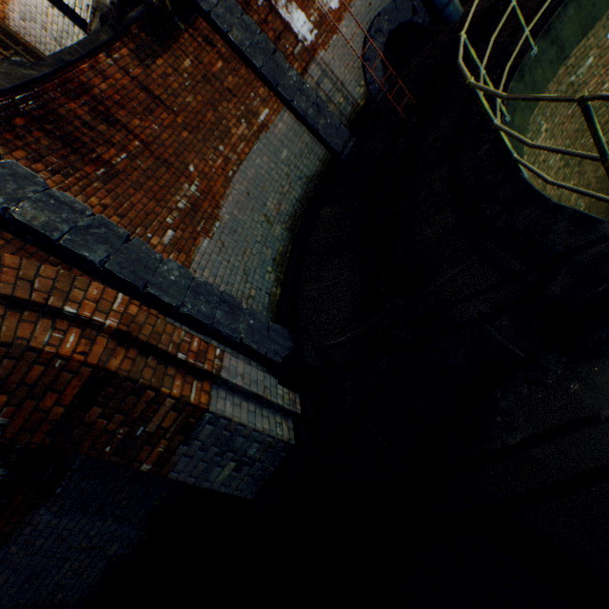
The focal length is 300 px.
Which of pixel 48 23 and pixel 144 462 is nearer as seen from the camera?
pixel 144 462

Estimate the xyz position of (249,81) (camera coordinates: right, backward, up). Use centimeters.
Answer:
(-108, -600, 440)

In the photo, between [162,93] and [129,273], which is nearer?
[129,273]

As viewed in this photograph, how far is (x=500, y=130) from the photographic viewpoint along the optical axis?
3020mm

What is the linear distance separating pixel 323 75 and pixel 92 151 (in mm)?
5365

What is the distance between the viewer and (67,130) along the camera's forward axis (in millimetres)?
3691

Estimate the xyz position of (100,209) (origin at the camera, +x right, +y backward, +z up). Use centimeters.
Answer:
(-232, -347, 108)

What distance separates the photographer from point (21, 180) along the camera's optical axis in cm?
276

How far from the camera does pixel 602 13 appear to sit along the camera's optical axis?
4.80 m

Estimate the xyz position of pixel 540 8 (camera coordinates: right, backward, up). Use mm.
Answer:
(3876, -5012, 4879)

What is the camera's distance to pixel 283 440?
3299 millimetres

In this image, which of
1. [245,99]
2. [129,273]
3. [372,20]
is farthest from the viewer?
[372,20]

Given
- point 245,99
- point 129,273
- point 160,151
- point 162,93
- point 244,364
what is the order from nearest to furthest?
point 129,273, point 244,364, point 160,151, point 162,93, point 245,99

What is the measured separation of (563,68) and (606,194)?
3.10 meters

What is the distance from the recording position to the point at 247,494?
3387mm

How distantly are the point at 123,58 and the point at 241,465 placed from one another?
6.02 metres

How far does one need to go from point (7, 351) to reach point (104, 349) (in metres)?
0.57

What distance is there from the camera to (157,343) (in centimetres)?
276

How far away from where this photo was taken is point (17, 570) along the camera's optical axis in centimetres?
363

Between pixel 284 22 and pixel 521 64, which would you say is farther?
pixel 284 22

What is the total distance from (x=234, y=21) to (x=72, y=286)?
6018 millimetres

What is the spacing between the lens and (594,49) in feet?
17.3

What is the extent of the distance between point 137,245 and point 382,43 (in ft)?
24.3
